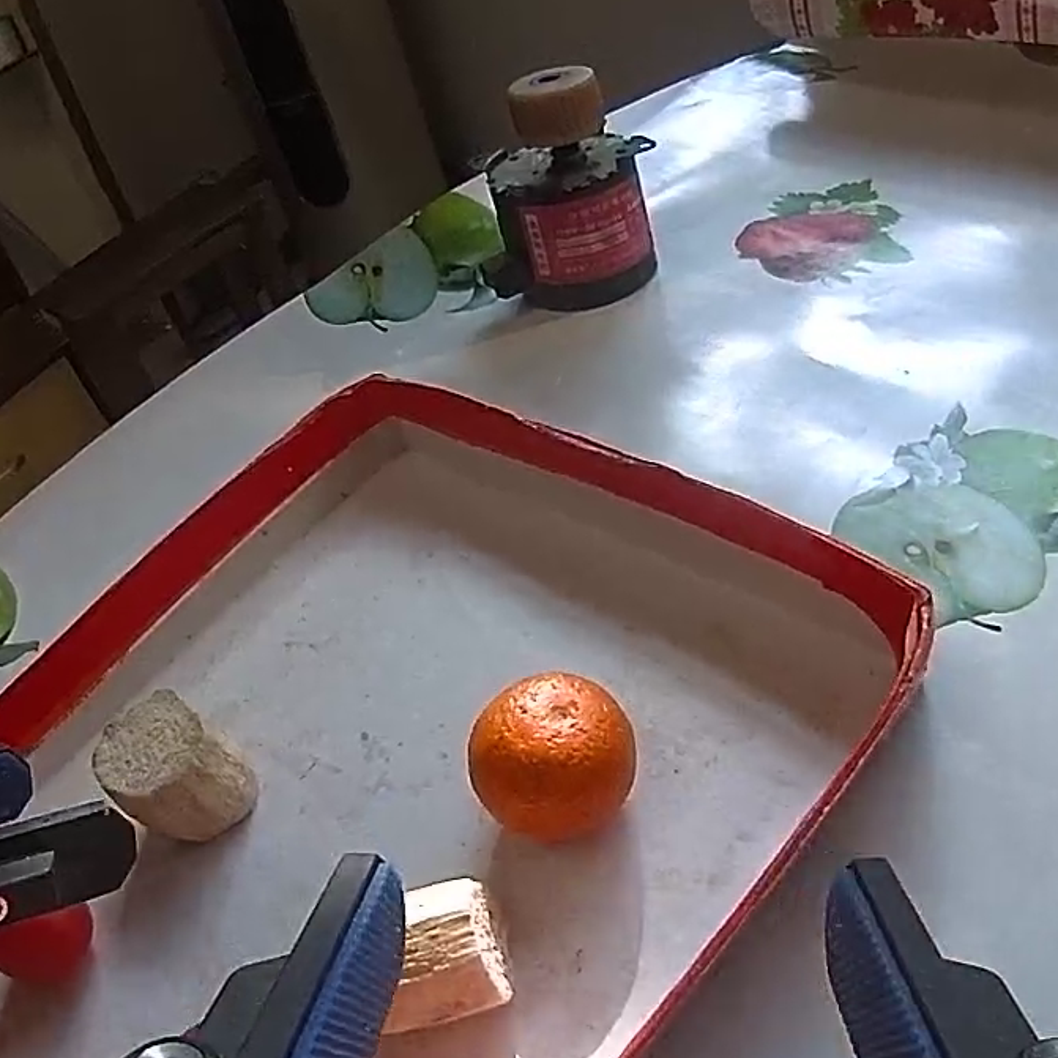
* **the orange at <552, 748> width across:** 3.5 cm.
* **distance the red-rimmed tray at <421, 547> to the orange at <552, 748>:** 11.3 cm.
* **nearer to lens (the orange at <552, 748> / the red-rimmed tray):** The orange.
